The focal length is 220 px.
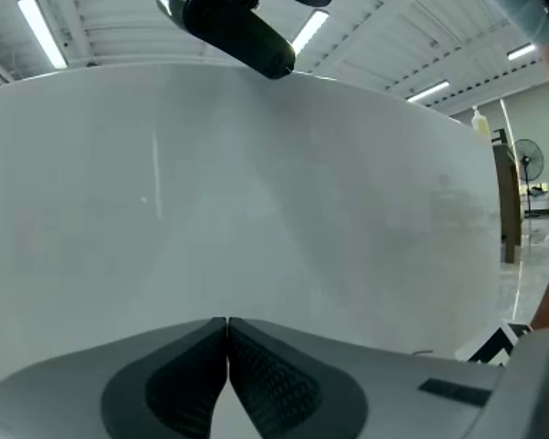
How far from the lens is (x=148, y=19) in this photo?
166.7cm

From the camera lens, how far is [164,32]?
194.9cm

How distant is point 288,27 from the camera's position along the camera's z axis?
233.6 centimetres

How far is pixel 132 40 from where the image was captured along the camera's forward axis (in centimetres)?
189.3

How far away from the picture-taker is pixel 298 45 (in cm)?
231.5

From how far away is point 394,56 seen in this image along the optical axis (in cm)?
301.4

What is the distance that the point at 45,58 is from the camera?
1429mm

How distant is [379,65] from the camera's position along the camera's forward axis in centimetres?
327.7

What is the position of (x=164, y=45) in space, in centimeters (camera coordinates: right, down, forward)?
(-138.0, -239.8, 216.3)

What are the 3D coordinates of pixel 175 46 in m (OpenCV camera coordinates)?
(-1.245, -2.407, 2.253)

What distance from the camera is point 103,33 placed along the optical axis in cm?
159.4
